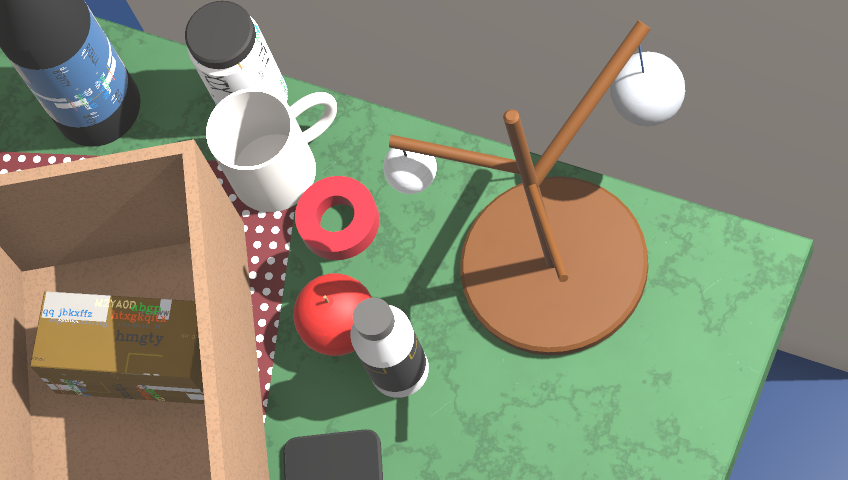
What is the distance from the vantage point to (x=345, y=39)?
2310mm

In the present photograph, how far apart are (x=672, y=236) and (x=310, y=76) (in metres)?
0.66

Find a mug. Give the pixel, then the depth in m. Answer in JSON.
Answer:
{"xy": [259, 139], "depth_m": 1.976}

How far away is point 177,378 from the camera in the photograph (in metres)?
1.84

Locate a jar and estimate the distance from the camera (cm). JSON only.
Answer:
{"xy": [231, 51], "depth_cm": 186.7}

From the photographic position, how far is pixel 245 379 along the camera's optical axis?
184.0 centimetres

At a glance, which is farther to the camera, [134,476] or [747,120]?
[747,120]

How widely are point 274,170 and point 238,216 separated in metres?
0.07

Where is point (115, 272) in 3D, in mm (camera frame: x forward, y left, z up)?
(1952, 255, -27)

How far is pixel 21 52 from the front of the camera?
6.032 ft

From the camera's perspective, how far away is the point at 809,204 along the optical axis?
7.327ft

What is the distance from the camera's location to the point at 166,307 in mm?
1856

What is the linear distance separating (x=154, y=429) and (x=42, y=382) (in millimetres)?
106

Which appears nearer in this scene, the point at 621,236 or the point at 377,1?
the point at 621,236

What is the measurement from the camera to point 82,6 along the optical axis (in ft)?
6.08

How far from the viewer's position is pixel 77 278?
1956mm

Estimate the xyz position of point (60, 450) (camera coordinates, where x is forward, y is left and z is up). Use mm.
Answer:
(1901, 293, -169)

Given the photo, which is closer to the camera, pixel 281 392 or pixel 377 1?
pixel 281 392

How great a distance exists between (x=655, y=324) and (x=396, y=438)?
224 millimetres
